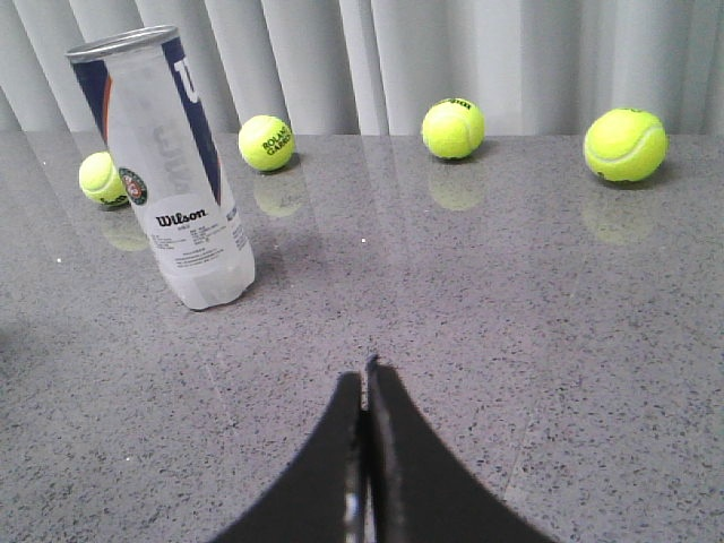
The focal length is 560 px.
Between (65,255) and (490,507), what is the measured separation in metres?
0.601

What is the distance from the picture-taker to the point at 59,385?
1.318 feet

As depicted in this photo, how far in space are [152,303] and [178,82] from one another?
198 millimetres

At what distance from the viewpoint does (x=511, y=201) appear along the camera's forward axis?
524mm

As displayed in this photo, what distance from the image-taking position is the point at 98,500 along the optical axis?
0.312 m

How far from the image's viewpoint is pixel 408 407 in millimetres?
93

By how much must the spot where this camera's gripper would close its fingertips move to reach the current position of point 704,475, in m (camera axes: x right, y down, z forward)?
(0.161, 0.071, 0.150)

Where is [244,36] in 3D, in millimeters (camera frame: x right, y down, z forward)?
(-156, -305, 773)

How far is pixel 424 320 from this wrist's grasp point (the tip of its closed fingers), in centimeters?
28.3

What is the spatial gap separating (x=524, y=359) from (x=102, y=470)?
262mm

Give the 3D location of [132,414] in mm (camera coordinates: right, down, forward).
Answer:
(-147, 102, 365)

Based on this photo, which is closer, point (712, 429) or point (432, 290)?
point (712, 429)

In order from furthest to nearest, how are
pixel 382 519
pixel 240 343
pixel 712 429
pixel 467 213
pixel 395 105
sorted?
pixel 395 105 → pixel 467 213 → pixel 240 343 → pixel 712 429 → pixel 382 519

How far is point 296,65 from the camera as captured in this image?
74.6cm

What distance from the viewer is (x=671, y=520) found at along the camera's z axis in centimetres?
25.1

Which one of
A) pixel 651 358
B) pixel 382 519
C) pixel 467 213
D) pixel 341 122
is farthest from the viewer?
pixel 341 122

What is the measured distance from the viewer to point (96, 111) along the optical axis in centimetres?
35.7

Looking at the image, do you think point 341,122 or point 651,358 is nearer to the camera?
point 651,358

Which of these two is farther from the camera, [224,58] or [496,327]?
[224,58]

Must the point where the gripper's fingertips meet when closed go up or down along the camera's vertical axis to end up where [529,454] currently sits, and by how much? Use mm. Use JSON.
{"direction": "down", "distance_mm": 70}

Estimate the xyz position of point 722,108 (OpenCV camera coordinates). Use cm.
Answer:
(37.4, -15.4, 57.6)

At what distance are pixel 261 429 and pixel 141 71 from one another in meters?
0.229

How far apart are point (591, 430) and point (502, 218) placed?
0.783ft

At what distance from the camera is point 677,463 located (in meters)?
0.273

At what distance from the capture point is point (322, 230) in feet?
1.764

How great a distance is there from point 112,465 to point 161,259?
0.503 feet

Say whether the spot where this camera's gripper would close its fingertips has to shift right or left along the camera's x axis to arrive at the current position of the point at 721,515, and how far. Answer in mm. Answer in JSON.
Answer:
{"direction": "right", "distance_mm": 158}
